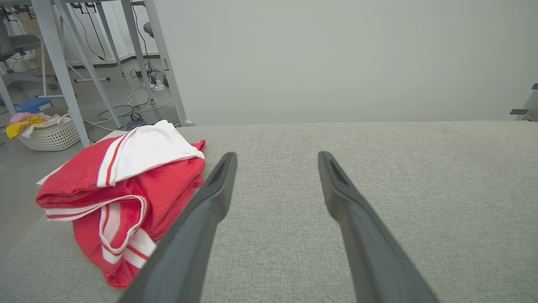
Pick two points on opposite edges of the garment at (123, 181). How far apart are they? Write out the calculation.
Physical span ≈ 18.7 cm
Endpoints: (78, 244), (167, 122)
Span in the image = √((167 - 78)² + (244 - 122)²) = 151 px
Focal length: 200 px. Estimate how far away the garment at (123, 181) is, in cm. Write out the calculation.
Distance = focal length · physical span / span in the image = 200 · 18.7 / 151 = 24.8 cm
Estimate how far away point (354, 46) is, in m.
0.561
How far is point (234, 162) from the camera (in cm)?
9.8
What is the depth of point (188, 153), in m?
0.300
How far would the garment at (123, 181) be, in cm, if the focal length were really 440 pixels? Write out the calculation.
Distance = focal length · physical span / span in the image = 440 · 18.7 / 151 = 54.5 cm
